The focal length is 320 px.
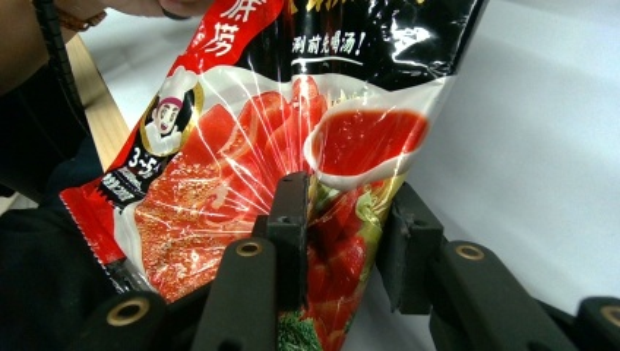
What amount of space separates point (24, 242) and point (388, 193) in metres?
0.26

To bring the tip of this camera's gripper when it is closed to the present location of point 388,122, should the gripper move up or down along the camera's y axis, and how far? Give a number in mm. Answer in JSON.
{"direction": "up", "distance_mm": 20}

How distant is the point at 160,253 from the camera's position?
11.9 centimetres

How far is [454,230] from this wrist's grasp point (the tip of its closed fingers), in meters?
0.05

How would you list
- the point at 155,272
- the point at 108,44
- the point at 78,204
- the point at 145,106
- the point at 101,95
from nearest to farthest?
1. the point at 155,272
2. the point at 78,204
3. the point at 145,106
4. the point at 101,95
5. the point at 108,44

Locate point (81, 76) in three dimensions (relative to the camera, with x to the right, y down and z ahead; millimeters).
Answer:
(-228, -98, 315)

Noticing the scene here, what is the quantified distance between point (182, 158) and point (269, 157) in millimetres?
53

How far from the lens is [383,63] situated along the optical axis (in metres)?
0.09

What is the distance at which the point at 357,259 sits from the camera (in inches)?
3.20

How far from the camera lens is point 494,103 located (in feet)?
0.45

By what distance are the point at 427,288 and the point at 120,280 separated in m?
0.11

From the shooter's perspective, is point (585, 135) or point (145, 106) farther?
point (145, 106)

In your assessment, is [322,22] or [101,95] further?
[101,95]

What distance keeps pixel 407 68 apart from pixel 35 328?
0.750 ft

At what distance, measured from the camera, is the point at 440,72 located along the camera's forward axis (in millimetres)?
78

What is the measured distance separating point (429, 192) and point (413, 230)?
62 mm

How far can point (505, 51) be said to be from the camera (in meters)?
0.15

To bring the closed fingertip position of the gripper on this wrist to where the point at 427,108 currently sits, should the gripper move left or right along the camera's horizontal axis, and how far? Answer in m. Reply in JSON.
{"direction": "right", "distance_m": 0.021}

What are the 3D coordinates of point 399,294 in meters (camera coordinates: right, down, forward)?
(0.021, 0.028, 0.075)

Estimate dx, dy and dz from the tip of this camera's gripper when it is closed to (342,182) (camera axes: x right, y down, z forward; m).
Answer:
(0.000, -0.005, -0.025)

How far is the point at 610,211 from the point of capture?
10.2 cm

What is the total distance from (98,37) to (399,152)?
395 millimetres

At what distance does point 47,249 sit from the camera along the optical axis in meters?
0.21

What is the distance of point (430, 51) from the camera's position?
79 mm

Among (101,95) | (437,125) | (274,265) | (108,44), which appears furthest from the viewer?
(108,44)

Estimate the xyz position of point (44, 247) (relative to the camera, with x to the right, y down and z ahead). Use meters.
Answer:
(-0.177, 0.049, 0.211)

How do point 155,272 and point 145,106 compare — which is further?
point 145,106
